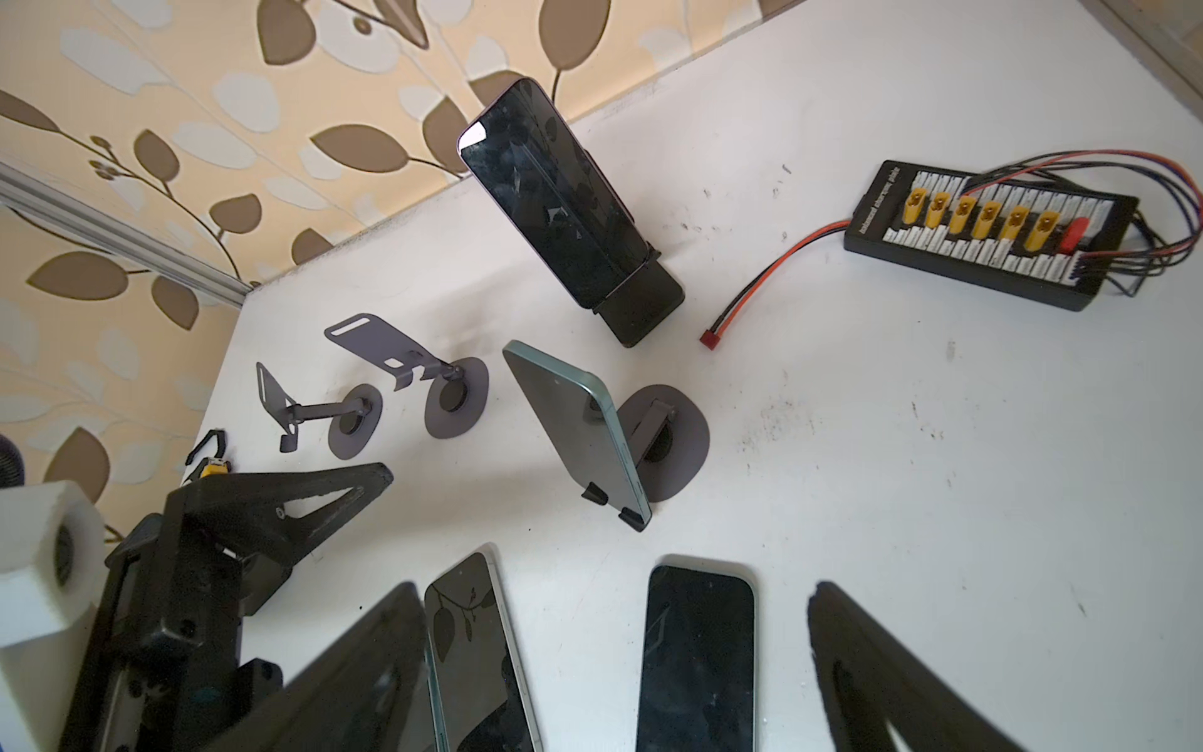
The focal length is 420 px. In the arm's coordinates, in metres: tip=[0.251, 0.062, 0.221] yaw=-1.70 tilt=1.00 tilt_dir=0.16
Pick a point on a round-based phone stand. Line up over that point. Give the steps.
Round-based phone stand: at (674, 458)
Going straight down, the gripper lands at: (744, 596)
Offset right in the picture ≈ -0.040 m
Offset up in the picture ≈ 0.088 m
Picture right, in the arm's axes = (cos(yaw), sin(yaw)) = (cos(-1.70), sin(-1.70)) = (-0.129, -0.992)
Picture up, in the arm's axes = (-sin(yaw), cos(yaw)) = (0.992, -0.129)
Move = offset right * picture right + offset up * picture up = -0.040 * (-0.129, -0.992) + 0.088 * (0.992, -0.129) = (0.092, 0.028) m
New position = tip + move = (0.251, 0.062) + (0.092, 0.028) = (0.343, 0.090) m
Length of the move = sqrt(0.092^2 + 0.028^2) = 0.096 m
Lined up already (within 0.02 m)? 0.096 >= 0.02, so no
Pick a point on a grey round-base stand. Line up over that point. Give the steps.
Grey round-base stand: at (457, 400)
Going straight down, the gripper lands at: (744, 596)
Offset right in the picture ≈ -0.262 m
Offset up in the picture ≈ 0.168 m
Picture right, in the arm's axes = (cos(yaw), sin(yaw)) = (cos(-1.70), sin(-1.70)) = (-0.129, -0.992)
Picture up, in the arm's axes = (-sin(yaw), cos(yaw)) = (0.992, -0.129)
Move = offset right * picture right + offset up * picture up = -0.262 * (-0.129, -0.992) + 0.168 * (0.992, -0.129) = (0.200, 0.238) m
New position = tip + move = (0.251, 0.062) + (0.200, 0.238) = (0.451, 0.300) m
Length of the move = sqrt(0.200^2 + 0.238^2) = 0.311 m
Lined up already (within 0.02 m)? 0.311 >= 0.02, so no
